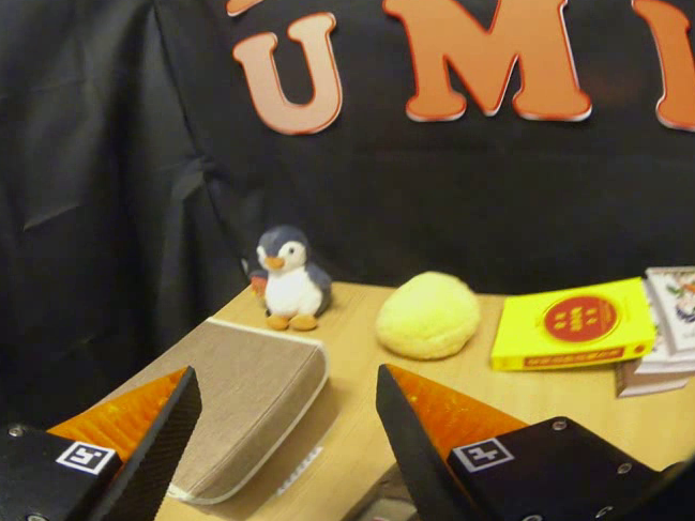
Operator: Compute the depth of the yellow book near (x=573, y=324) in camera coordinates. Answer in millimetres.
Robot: 487 millimetres or so.
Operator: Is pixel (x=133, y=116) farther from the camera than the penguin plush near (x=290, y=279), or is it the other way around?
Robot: I think pixel (x=133, y=116).
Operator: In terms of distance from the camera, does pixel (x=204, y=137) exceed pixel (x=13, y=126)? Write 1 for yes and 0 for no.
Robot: 1
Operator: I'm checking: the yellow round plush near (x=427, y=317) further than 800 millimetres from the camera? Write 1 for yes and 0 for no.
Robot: 0
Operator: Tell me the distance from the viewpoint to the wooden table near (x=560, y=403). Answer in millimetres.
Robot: That's 426 millimetres.
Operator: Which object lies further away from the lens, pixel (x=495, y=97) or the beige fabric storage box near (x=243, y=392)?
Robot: Pixel (x=495, y=97) lies farther out.
